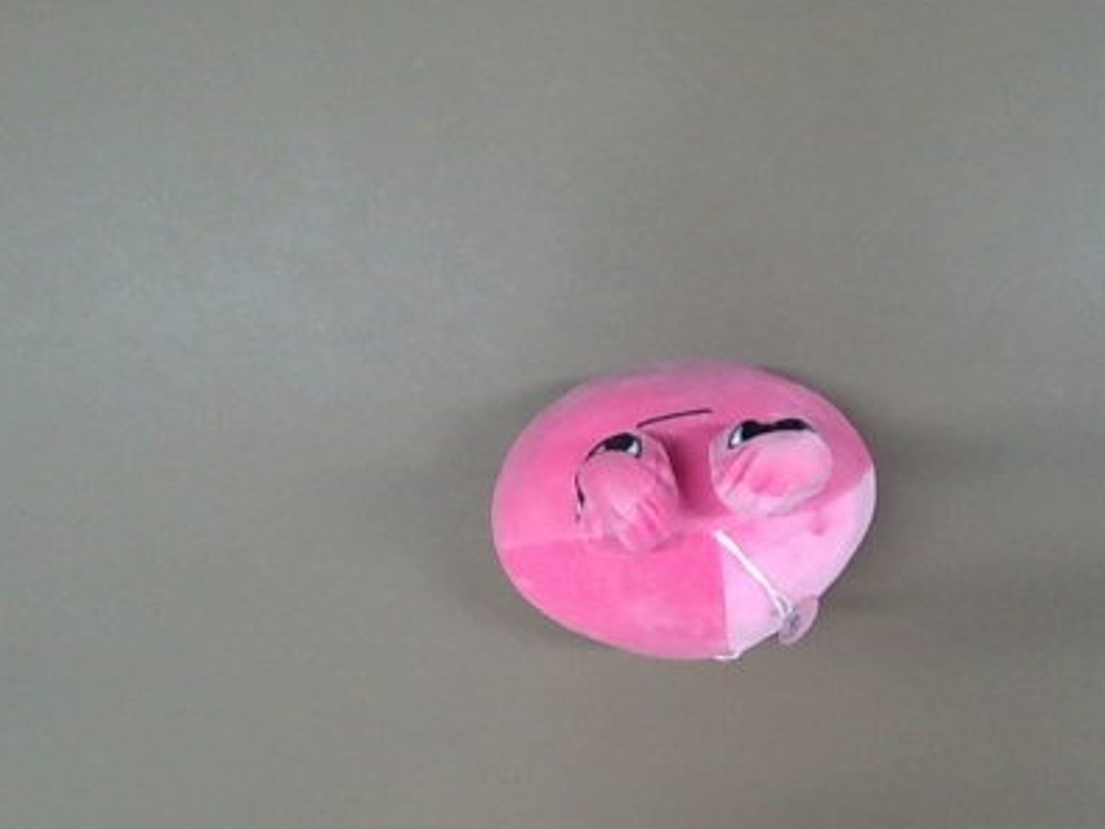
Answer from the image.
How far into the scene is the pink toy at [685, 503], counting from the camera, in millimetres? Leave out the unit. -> 476
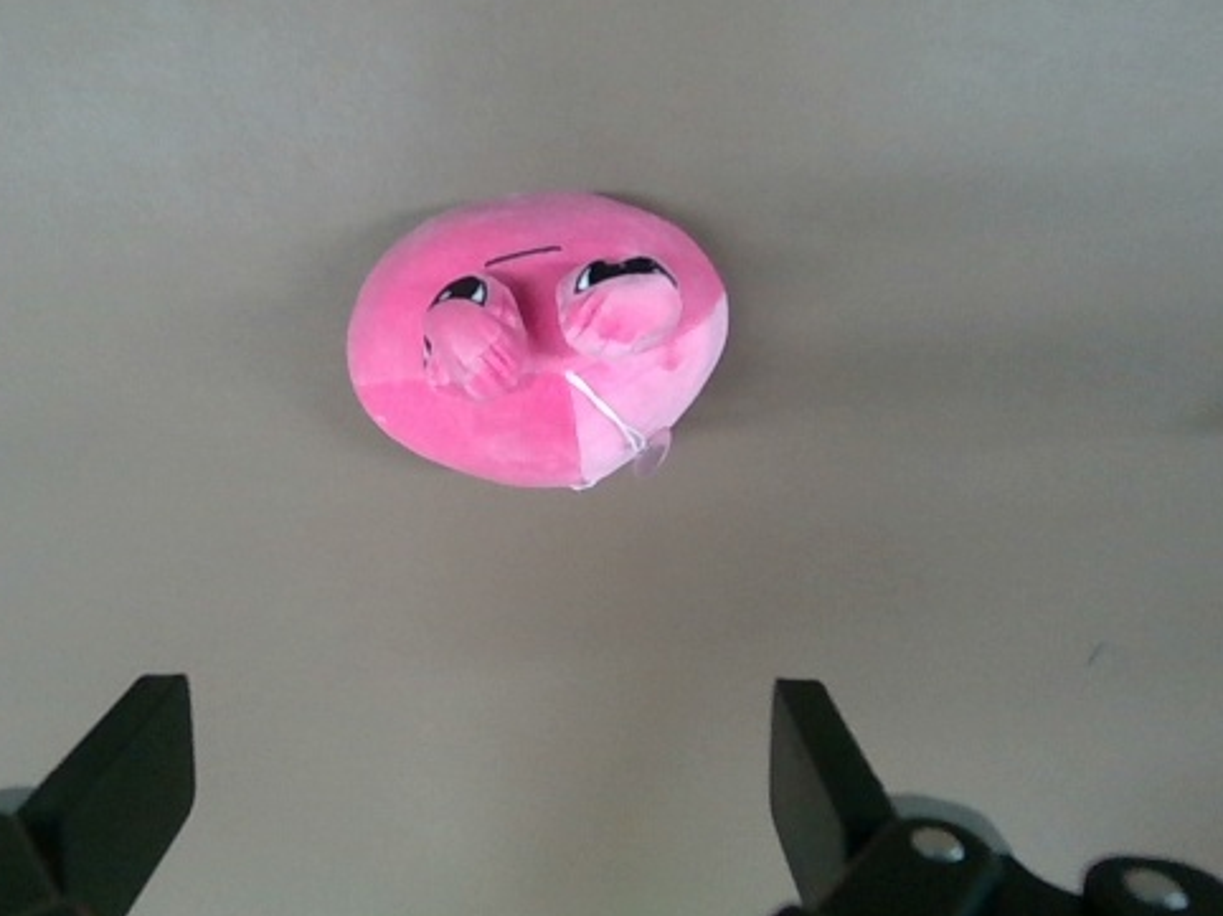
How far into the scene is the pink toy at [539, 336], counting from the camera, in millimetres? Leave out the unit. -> 426
